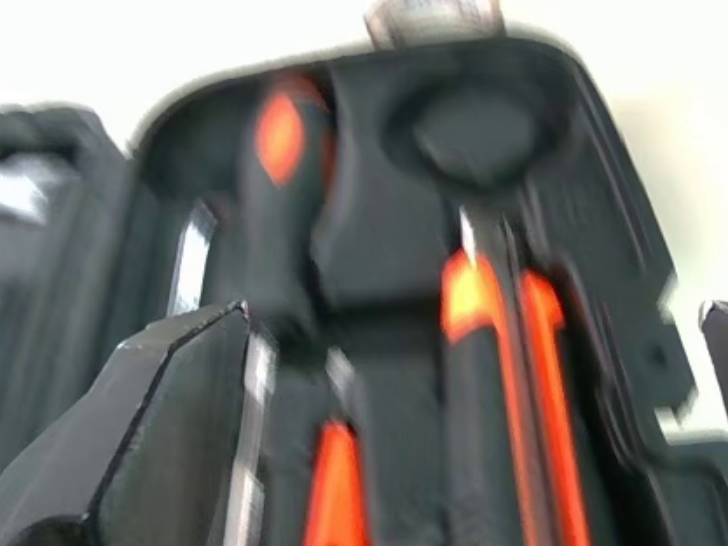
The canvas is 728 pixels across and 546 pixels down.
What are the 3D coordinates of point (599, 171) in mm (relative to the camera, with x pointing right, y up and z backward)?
(61, 26, -175)

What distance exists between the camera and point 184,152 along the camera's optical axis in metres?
0.221

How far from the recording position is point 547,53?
7.93 inches

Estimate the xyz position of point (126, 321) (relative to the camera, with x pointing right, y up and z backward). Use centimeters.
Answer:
(-6.1, -1.3, -18.1)

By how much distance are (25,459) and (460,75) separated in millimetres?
179

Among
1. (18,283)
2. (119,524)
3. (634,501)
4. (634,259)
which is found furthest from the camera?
(18,283)

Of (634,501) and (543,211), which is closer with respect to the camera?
(634,501)

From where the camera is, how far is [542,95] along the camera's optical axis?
202 millimetres

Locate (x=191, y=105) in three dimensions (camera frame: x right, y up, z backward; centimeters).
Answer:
(-5.5, 5.3, -22.5)

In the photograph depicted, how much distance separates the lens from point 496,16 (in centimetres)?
24.7

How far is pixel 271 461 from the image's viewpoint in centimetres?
15.1

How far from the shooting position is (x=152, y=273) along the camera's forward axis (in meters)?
0.193

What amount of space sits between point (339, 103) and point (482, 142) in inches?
1.86

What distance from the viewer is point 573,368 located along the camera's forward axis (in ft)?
0.493

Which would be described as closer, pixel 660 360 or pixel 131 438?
pixel 131 438

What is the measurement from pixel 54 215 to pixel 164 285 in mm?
45

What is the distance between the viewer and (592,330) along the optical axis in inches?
5.82

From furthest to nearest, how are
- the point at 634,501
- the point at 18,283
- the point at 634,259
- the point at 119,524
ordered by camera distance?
the point at 18,283 > the point at 634,259 > the point at 634,501 > the point at 119,524

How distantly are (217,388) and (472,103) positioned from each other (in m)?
0.146

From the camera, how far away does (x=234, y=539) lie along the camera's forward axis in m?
0.143

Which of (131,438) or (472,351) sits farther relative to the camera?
(472,351)

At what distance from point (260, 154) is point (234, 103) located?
0.100 ft

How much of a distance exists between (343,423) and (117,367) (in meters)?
0.083
